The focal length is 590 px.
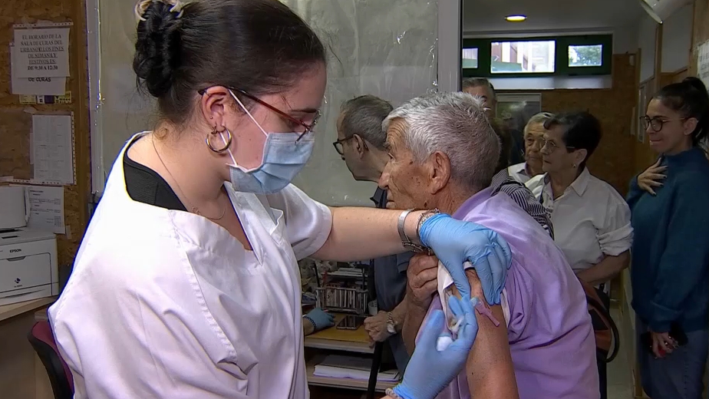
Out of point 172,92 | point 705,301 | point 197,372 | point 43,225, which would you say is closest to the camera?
point 197,372

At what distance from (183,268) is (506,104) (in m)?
5.39

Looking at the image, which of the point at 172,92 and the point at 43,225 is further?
the point at 43,225

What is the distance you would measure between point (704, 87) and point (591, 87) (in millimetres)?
3348

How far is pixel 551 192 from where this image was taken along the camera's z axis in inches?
109

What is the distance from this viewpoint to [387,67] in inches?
94.0

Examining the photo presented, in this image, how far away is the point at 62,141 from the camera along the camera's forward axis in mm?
2750

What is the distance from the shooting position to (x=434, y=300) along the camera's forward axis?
1.22 metres

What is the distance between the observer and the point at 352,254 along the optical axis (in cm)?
140

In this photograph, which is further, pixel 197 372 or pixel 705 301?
pixel 705 301

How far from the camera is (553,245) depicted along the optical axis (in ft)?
3.98

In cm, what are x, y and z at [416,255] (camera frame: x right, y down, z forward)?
(14, 13, 135)

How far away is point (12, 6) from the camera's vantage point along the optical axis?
9.03 feet

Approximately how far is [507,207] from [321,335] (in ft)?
4.30

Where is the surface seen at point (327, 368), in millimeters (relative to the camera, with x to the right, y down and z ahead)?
(-110, 685, 2376)

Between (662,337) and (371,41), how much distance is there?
1.70 metres

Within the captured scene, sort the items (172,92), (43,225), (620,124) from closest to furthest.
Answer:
(172,92) < (43,225) < (620,124)

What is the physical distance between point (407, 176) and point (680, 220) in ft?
5.03

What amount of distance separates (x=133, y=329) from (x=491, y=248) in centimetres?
59

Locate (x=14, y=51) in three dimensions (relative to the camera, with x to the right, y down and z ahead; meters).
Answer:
(-1.60, -0.69, 2.76)

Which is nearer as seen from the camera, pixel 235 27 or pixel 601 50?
pixel 235 27

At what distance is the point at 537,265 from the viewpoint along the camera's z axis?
1127mm

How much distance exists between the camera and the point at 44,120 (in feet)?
9.05
